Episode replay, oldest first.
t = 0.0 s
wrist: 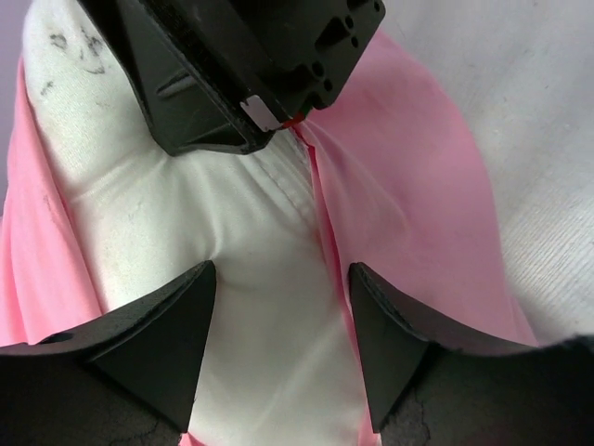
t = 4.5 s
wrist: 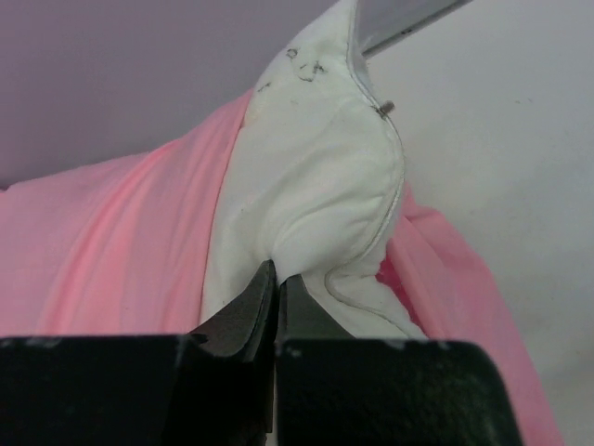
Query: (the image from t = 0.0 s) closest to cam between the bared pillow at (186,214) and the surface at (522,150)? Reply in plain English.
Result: Between the bared pillow at (186,214) and the surface at (522,150), the lens is nearest to the bared pillow at (186,214).
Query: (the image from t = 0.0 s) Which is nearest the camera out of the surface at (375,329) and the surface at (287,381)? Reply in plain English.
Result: From the camera's viewpoint, the closer of the surface at (375,329) and the surface at (287,381) is the surface at (375,329).
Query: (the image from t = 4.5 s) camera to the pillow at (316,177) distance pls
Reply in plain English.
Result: The pillow at (316,177) has a depth from the camera of 151 mm.
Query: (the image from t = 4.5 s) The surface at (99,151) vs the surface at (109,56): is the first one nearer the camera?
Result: no
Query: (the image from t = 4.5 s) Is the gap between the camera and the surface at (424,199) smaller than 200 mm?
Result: no
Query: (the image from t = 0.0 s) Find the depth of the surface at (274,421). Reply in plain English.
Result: The estimated depth of the surface at (274,421) from the camera is 151 mm.
